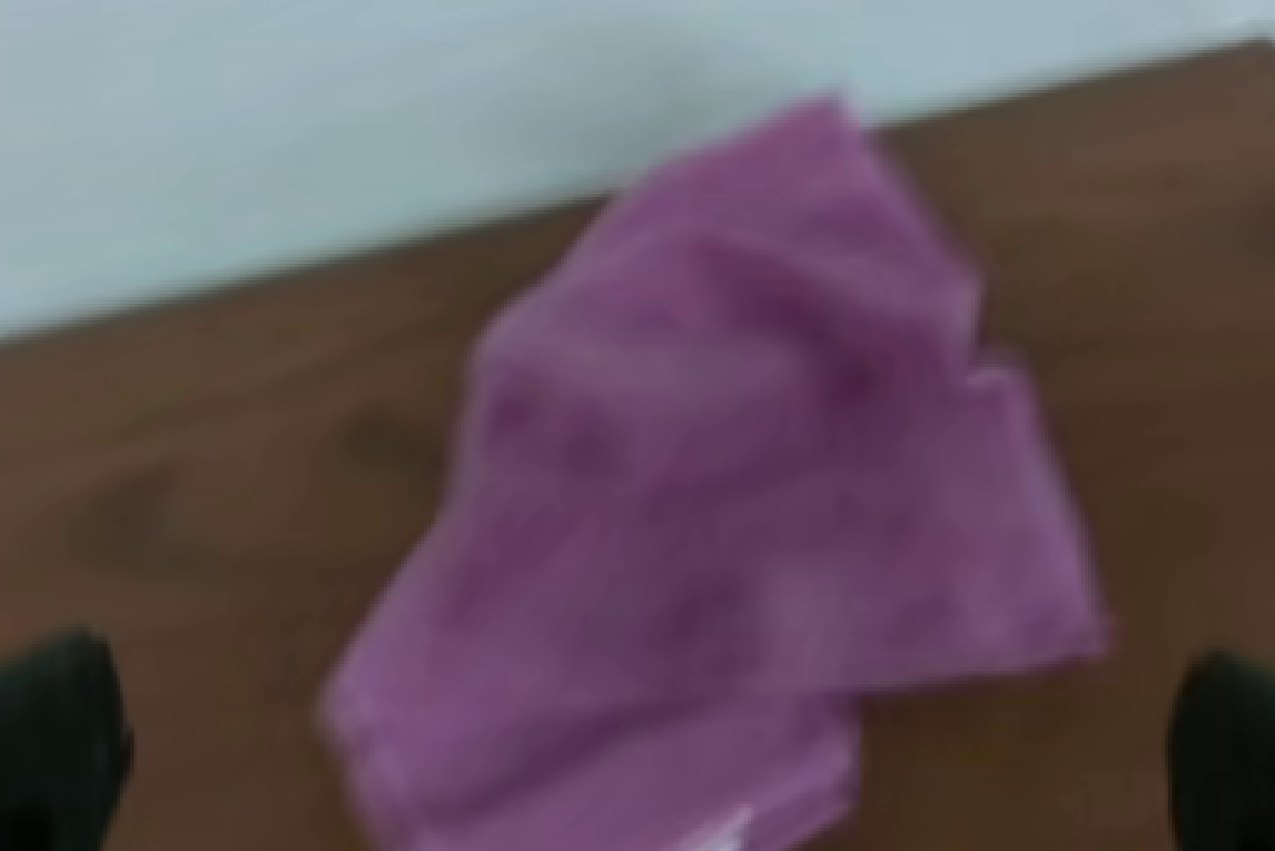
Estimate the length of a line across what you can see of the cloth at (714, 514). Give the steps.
Actual span ≈ 19.9 cm
Opposite edges: (340, 754), (973, 349)
Span in pixels = √((973 − 340)² + (754 − 349)²) = 751 px
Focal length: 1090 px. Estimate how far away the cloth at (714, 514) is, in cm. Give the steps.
Distance from the camera = focal length × actual span ÷ span in pixels = 1090 × 19.9 ÷ 751 = 28.9 cm
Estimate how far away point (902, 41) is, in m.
0.407
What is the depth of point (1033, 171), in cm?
39.0
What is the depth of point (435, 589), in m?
0.291
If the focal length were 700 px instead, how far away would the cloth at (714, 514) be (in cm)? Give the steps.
Distance from the camera = focal length × actual span ÷ span in pixels = 700 × 19.9 ÷ 751 = 18.5 cm
